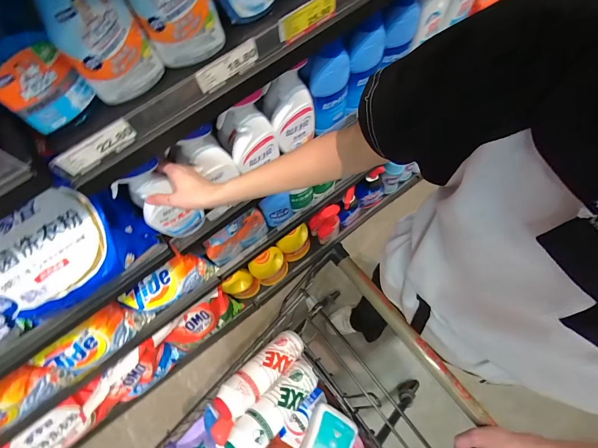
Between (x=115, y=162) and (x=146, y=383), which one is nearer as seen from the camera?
(x=115, y=162)

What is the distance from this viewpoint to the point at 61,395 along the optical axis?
878 mm

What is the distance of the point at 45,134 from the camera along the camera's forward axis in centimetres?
40.6

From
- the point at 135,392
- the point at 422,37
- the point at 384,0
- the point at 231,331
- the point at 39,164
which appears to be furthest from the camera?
the point at 231,331

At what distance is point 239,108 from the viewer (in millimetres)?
520

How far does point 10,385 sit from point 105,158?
2.329 feet

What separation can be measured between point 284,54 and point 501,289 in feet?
1.302

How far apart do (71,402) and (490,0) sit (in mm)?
1652

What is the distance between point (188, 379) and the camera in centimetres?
133.4

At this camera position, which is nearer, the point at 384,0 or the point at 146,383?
the point at 384,0

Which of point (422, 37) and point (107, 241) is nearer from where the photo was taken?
point (107, 241)

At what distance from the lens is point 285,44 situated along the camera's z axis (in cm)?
44.4

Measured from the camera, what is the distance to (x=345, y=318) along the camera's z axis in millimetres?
1311

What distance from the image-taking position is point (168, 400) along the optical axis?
1.340m

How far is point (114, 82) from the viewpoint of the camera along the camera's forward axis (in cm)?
40.6

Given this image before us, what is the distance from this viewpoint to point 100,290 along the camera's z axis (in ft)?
1.890

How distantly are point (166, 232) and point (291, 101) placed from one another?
1.183 feet

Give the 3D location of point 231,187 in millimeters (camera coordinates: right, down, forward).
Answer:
(-98, -53, 462)

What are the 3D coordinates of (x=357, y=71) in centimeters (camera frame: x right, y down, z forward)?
(11.8, -30.7, 63.2)

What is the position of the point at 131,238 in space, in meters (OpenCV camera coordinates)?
(-0.316, 0.027, 0.595)

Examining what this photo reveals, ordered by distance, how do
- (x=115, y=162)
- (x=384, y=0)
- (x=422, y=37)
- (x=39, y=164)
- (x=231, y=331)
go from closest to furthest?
(x=39, y=164) → (x=115, y=162) → (x=384, y=0) → (x=422, y=37) → (x=231, y=331)

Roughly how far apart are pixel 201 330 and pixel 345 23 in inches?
40.10

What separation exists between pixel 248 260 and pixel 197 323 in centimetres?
31.8
